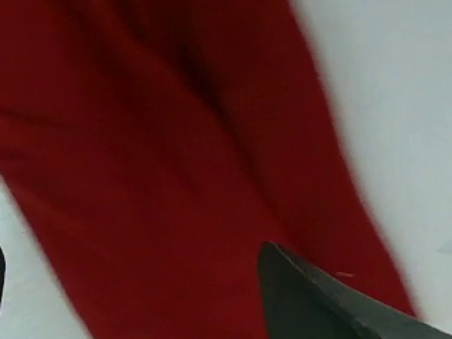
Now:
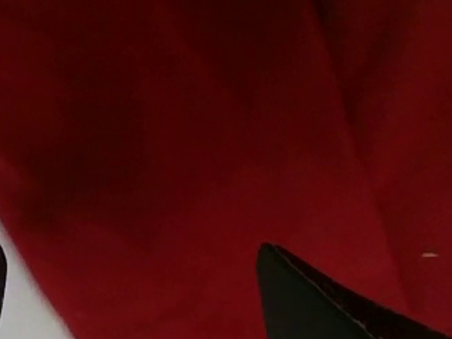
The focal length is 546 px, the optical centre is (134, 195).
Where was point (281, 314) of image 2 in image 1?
on the gripper
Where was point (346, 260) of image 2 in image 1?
[287, 234]
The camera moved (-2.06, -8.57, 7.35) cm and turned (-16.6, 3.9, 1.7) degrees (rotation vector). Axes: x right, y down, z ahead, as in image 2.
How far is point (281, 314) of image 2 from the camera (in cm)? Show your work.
Match in image 1: it moves with the camera, so can't triangulate
Depth by eye ≈ 12.6 cm
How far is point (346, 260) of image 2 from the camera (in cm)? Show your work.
Match in image 1: (287, 234)
Lens distortion: small
Without the rotation = (287, 234) rotated by (16.6, -3.9, -1.7) degrees = (249, 70)
Parallax in y = 70 − 260 = -190 px
Pixels from centre = 70 − 195 = -125 px
Depth = (focal length × move down − pixels from centre × move ahead) / parallax = (546 × (-8.57) − (-125) × 7.35) / (-190) = (-4679.22 − (-918.75)) / (-190) = -3760.47 / (-190) = 19.8 cm
